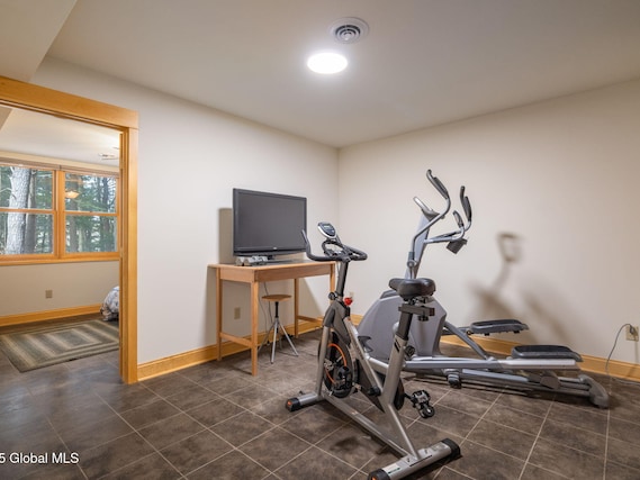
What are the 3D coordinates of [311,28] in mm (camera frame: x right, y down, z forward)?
(-53, -1243, 2038)

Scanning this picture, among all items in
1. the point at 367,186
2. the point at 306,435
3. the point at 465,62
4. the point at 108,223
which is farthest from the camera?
the point at 108,223

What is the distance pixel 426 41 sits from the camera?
2.15 metres

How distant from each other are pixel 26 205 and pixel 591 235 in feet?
22.7

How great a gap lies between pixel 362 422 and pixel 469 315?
80.9 inches

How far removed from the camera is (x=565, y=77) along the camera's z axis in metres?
2.66

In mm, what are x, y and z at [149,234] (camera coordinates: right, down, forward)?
(-1415, -46, 2883)

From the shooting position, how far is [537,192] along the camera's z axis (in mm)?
3175

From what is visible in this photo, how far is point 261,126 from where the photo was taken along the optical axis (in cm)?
381

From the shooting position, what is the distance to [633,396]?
247 centimetres

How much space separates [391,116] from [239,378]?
2.86 m

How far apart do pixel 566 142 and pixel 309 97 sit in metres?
2.29

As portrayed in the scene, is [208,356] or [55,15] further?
[208,356]

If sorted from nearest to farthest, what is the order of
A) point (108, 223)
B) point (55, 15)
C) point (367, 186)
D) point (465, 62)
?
point (55, 15), point (465, 62), point (367, 186), point (108, 223)

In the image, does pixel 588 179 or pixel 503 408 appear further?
pixel 588 179

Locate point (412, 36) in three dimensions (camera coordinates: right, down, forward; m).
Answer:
(0.56, -1.24, 2.11)

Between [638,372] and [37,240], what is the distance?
7.22m

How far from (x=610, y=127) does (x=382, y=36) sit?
7.03 ft

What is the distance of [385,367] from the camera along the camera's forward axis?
198 cm

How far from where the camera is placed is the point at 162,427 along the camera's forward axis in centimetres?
212

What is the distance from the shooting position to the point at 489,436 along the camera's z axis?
1995 mm

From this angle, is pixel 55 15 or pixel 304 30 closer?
pixel 55 15

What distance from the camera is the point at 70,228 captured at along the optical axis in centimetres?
547
